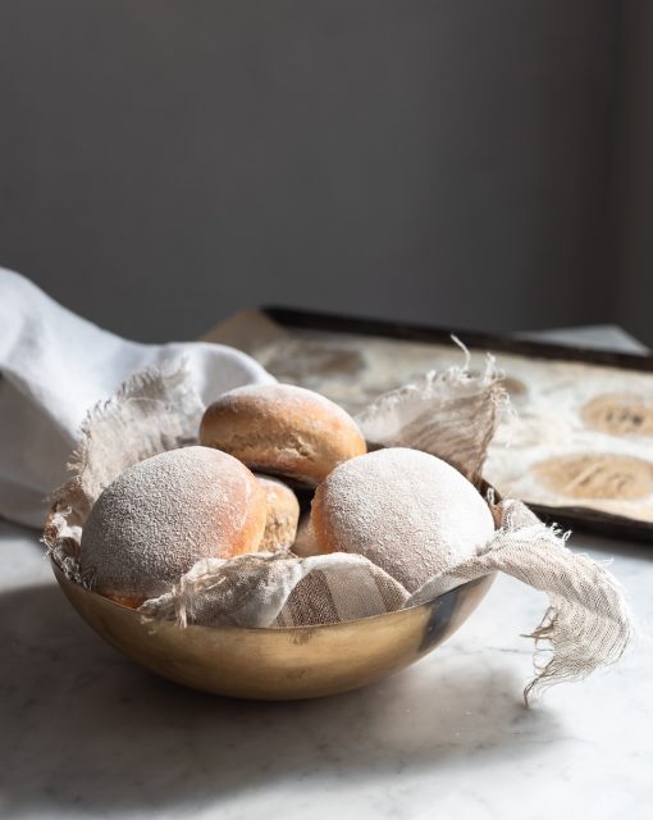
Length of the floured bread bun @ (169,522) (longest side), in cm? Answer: Estimated 10.7 cm.
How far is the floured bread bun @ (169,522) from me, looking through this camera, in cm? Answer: Somewhere near 92.5 cm.
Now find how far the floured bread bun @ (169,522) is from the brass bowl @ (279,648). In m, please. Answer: Roughly 0.097 m.
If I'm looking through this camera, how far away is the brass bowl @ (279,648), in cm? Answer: The brass bowl @ (279,648) sits about 88.4 cm away.
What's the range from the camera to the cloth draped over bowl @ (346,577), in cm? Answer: Somewhere near 90.1 cm.
